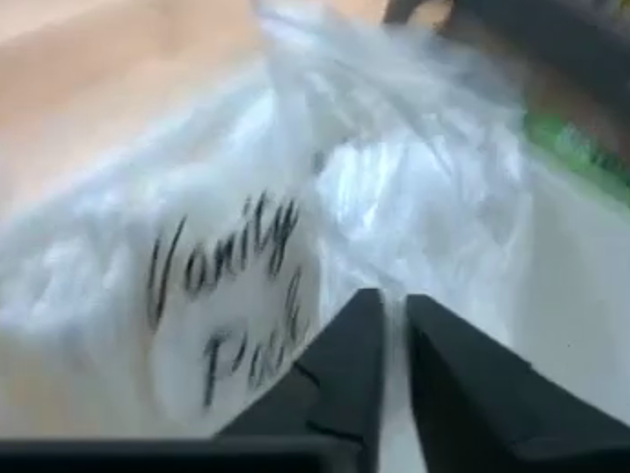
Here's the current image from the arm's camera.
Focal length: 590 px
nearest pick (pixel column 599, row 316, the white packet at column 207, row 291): white packet at column 207, row 291
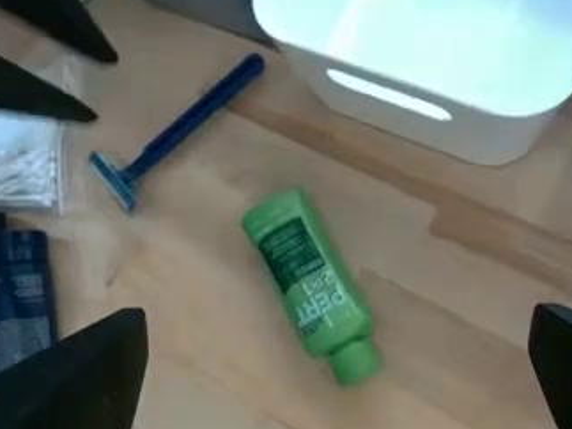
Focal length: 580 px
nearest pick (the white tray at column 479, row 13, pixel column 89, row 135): white tray at column 479, row 13
